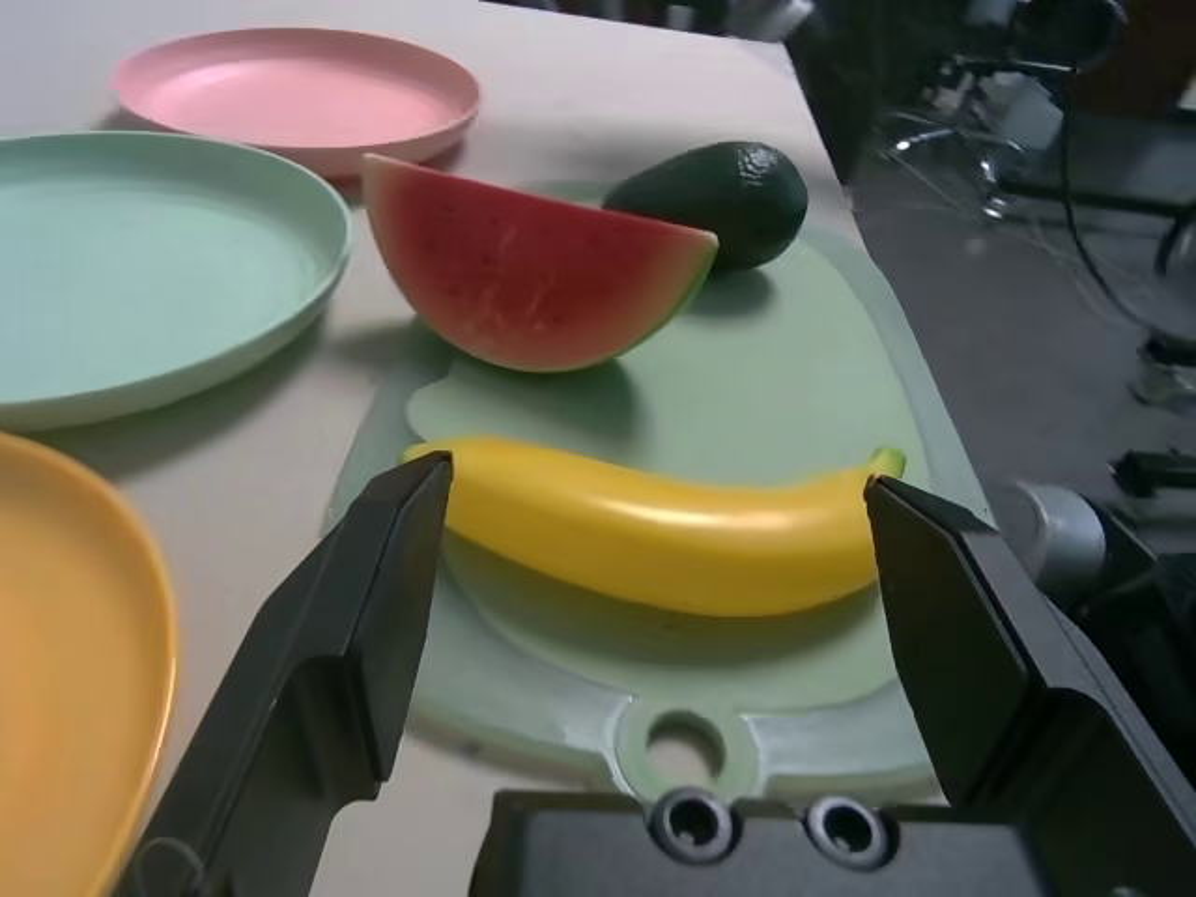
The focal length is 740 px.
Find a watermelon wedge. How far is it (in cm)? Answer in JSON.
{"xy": [529, 281], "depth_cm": 25.3}
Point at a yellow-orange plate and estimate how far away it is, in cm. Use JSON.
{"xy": [88, 626], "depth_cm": 18.0}
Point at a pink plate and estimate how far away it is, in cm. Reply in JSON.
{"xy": [322, 98], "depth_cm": 45.3}
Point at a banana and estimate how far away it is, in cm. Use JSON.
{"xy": [625, 533], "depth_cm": 18.9}
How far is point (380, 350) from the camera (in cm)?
28.5
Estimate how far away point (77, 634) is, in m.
0.179
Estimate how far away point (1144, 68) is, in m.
3.022
